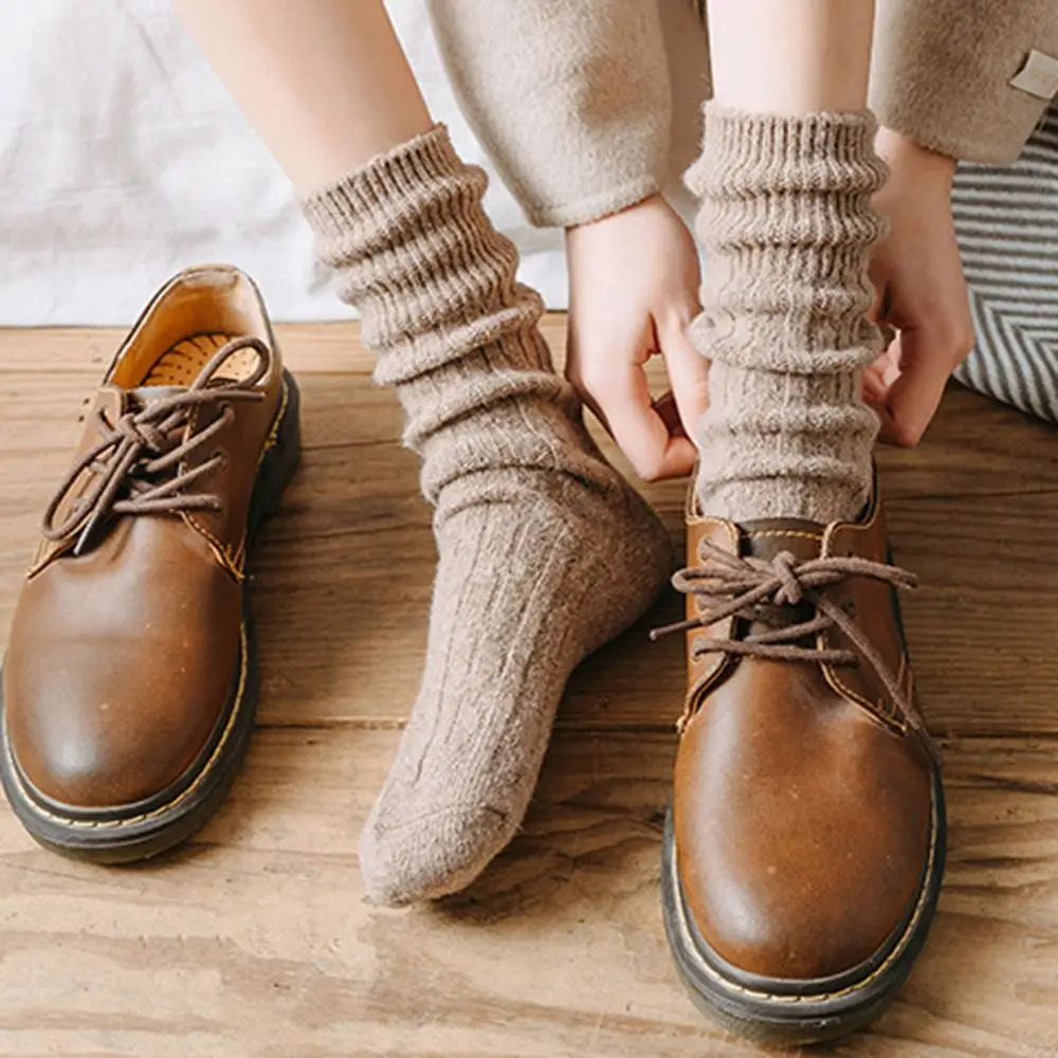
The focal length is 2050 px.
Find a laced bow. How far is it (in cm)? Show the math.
Location: (780, 613)
Endpoints: (676, 575), (938, 752)
Size in the image = √((938 − 676)² + (752 − 575)²) = 316 px
Actual size ≈ 11.9 cm
Distance = focal length × actual size / size in the image = 2050 × 11.9 / 316 = 77.2 cm
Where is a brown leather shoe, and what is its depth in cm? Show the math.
Location: (799, 782)
Endpoints: (795, 524), (803, 1040)
Size in the image = √((803 − 795)² + (1040 − 524)²) = 516 px
Actual size ≈ 19.0 cm
Distance = focal length × actual size / size in the image = 2050 × 19.0 / 516 = 75.5 cm
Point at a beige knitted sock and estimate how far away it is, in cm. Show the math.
Location: (491, 512)
Endpoints: (443, 131), (507, 840)
Size in the image = √((507 − 443)² + (840 − 131)²) = 712 px
Actual size ≈ 28.9 cm
Distance = focal length × actual size / size in the image = 2050 × 28.9 / 712 = 83.2 cm
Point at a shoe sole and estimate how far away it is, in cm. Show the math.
Location: (799, 997)
Endpoints: (687, 986), (924, 940)
Size in the image = √((924 − 687)² + (986 − 940)²) = 241 px
Actual size ≈ 8.6 cm
Distance = focal length × actual size / size in the image = 2050 × 8.6 / 241 = 73.2 cm
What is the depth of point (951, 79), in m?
0.847
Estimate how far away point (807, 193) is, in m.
0.774
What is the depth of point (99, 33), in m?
1.054
